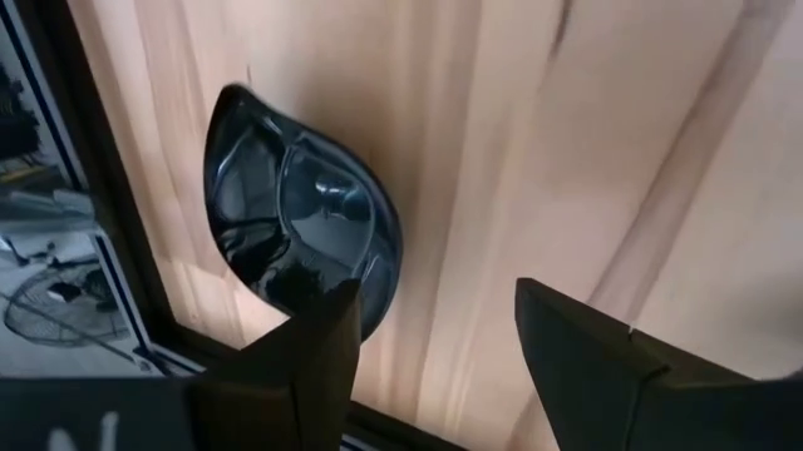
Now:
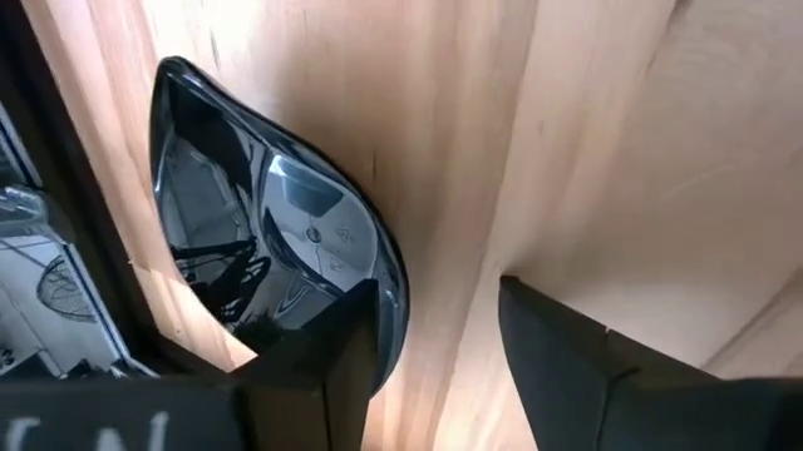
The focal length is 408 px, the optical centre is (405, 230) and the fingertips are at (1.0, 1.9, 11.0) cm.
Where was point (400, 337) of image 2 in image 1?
[394, 286]
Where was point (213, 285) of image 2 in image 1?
[258, 247]
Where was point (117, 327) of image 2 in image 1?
[140, 315]
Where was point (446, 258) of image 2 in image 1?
[423, 225]
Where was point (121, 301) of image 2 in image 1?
[144, 290]
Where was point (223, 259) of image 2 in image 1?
[270, 228]
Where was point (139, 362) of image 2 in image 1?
[159, 347]
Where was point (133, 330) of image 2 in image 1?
[154, 318]
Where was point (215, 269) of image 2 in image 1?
[262, 235]
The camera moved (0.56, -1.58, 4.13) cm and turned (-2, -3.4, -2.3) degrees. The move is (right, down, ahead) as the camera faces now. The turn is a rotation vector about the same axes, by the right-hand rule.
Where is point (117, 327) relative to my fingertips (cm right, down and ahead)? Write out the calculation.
In image 1: (140, 315)
Lens distortion: small
With the camera's turn undone = (140, 315) rotated by (2, 3.4, 2.3) degrees = (172, 288)
Disparity in x = 172 - 117 = 55 px
Pixels from centre = 172 - 405 = -233 px
Depth = (focal length * move right - pixels from centre * move ahead) / disparity = (408 * 0.56 - (-233) * 4.13) / 55 = (228.48 - (-962.29)) / 55 = 1190.77 / 55 = 21.7 cm
Right of the camera ~ -15.6 cm
Down from the camera ~ 5.3 cm
Offset = (right, down, depth) - fingertips = (-15.6, 5.3, 21.7) - (1.0, 1.9, 11.0) = (-16.6, 3.4, 10.7) cm
If I closed now, would that point be between the fingertips? no
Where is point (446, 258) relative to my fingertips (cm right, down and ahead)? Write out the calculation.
In image 1: (423, 225)
Lens distortion: small
With the camera's turn undone = (423, 225) rotated by (2, 3.4, 2.3) degrees = (448, 212)
Disparity in y = 212 - 258 = -46 px
Pixels from centre = 212 - 230 = -18 px
Depth = (focal length * move down - pixels from centre * move ahead) / disparity = (408 * (-1.58) - (-18) * 4.13) / (-46) = (-644.64 - (-74.34)) / (-46) = -570.3 / (-46) = 12.4 cm
Right of the camera = (x - centre x) * depth / focal length = (446 - 405) * 12.4 / 408 = 1.2 cm
Down from the camera = (y - centre y) * depth / focal length = (258 - 230) * 12.4 / 408 = 0.9 cm
Offset = (right, down, depth) - fingertips = (1.2, 0.9, 12.4) - (1.0, 1.9, 11.0) = (0.2, -1.0, 1.4) cm
If I closed now, would that point be between the fingertips? no
